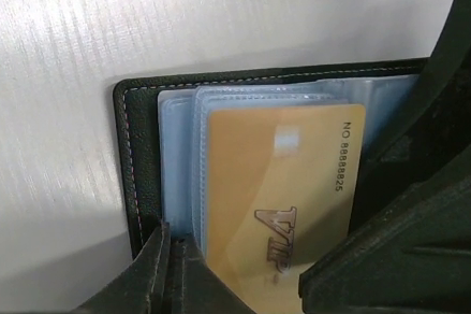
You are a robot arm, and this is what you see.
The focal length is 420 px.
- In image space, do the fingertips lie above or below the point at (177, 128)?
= below
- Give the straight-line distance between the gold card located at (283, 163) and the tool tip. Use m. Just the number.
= 0.046
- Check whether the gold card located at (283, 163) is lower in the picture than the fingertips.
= no
